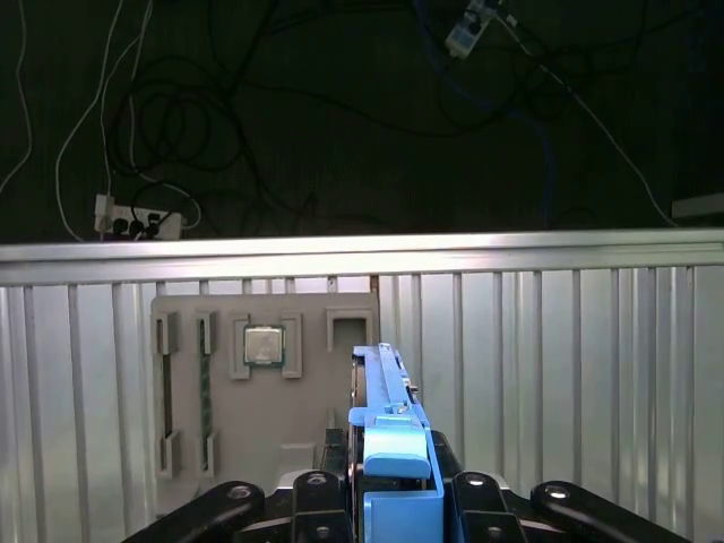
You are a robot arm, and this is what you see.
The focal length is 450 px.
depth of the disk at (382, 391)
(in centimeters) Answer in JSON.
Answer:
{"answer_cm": 16.6}
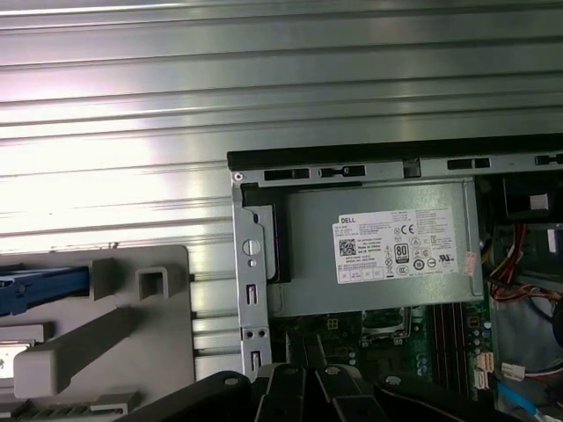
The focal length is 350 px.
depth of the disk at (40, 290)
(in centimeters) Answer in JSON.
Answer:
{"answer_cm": 25.8}
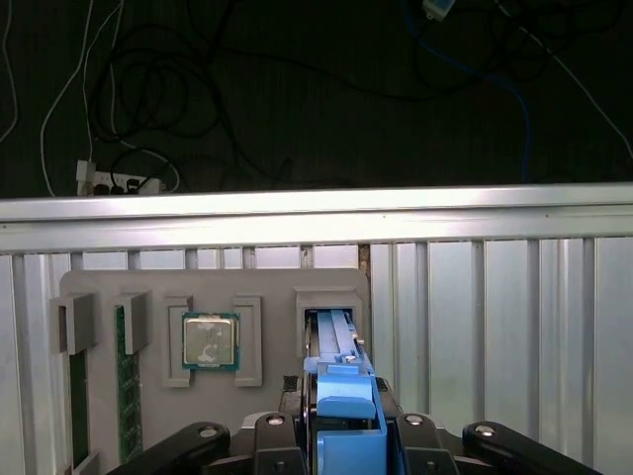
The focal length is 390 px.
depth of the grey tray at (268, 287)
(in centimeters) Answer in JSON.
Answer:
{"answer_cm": 26.3}
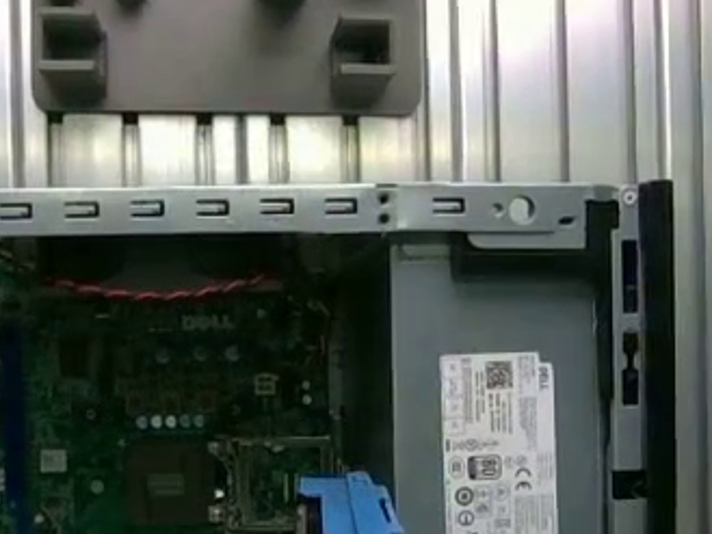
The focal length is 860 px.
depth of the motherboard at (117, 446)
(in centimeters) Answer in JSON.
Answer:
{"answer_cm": 43.1}
